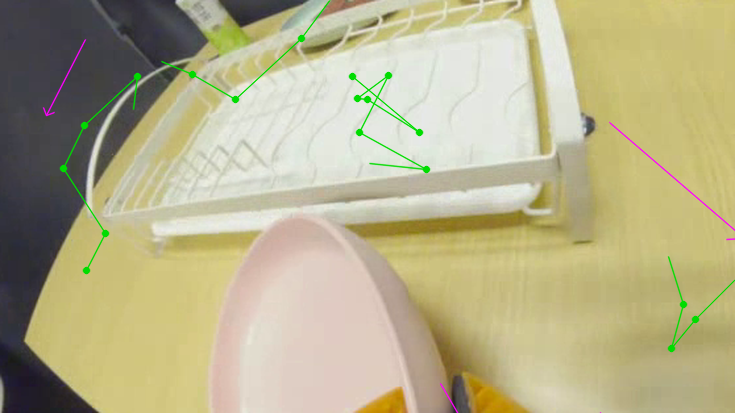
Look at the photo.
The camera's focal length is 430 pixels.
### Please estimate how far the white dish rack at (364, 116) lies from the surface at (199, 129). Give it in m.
0.261

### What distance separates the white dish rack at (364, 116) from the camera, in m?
0.378

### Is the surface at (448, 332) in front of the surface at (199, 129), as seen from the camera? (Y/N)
Y.

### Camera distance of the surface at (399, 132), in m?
0.343

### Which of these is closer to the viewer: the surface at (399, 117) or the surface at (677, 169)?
surface at (677, 169)

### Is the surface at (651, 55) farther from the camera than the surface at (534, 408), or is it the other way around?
surface at (651, 55)

